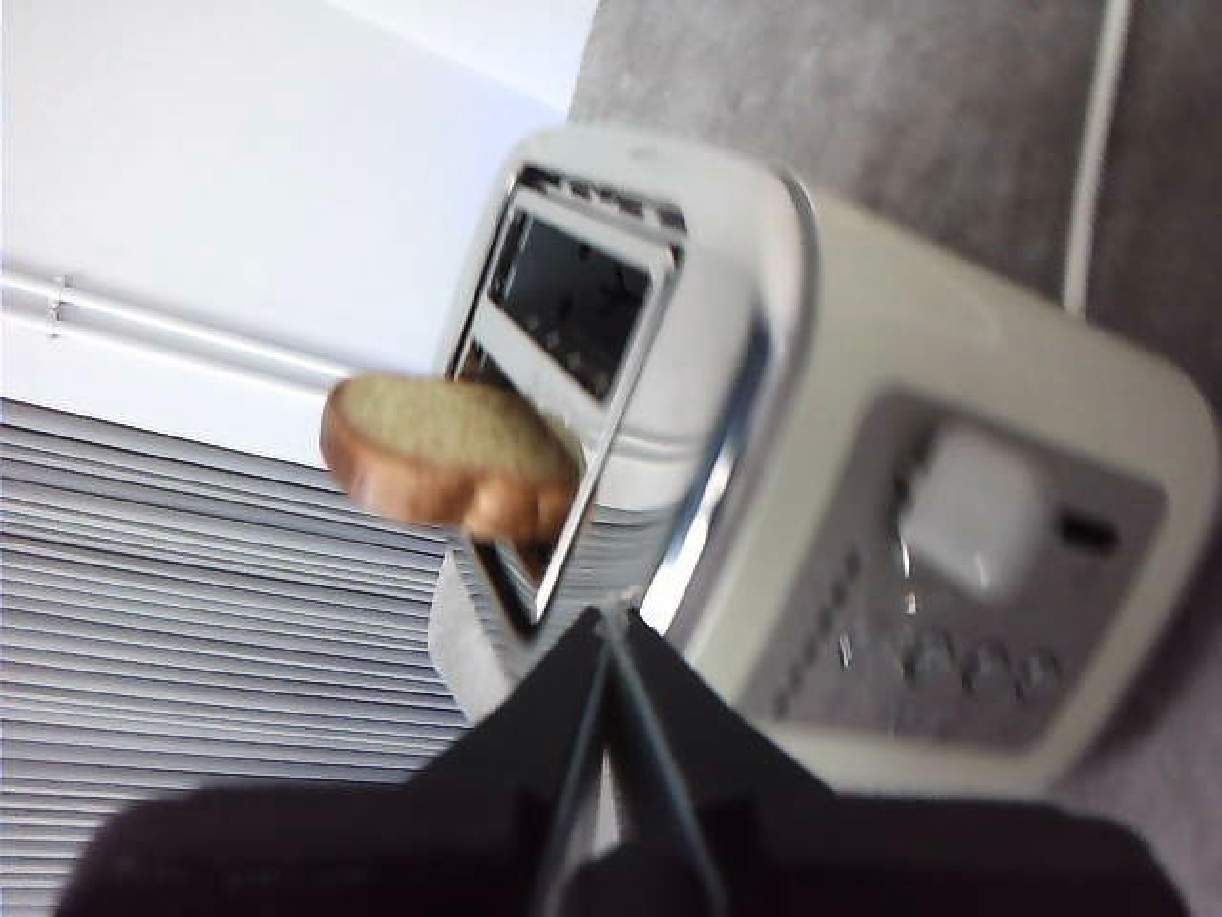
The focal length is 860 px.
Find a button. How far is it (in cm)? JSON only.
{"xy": [986, 669], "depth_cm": 22.5}
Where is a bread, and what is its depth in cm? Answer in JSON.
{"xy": [426, 449], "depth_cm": 25.7}
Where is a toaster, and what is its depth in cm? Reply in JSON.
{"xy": [905, 501], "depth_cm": 18.8}
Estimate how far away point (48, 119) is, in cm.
85.1
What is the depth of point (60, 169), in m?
0.86
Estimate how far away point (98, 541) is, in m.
0.89
